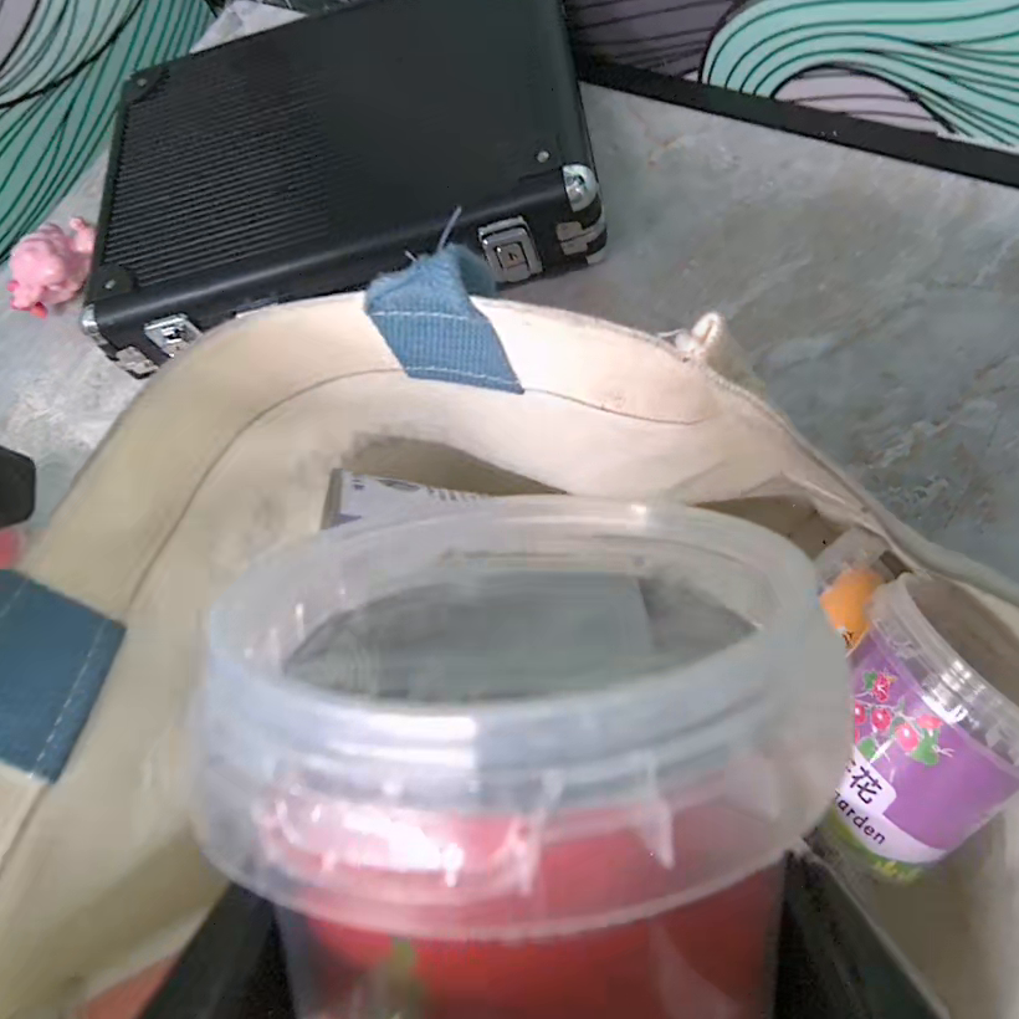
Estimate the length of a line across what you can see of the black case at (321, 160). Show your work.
Real span ~ 29.1 cm
Edges: (101, 214), (579, 98)
Span in pixels = sqrt((579 - 101)**2 + (214 - 98)**2) = 492 px
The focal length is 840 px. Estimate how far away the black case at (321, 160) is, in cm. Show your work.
Distance from the camera = focal length * real span / span in pixels = 840 * 29.1 / 492 = 49.7 cm
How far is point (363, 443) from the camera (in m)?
0.26
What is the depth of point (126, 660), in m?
0.23
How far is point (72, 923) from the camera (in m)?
0.21
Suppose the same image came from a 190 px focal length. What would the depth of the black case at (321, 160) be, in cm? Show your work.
Distance from the camera = focal length * real span / span in pixels = 190 * 29.1 / 492 = 11.2 cm
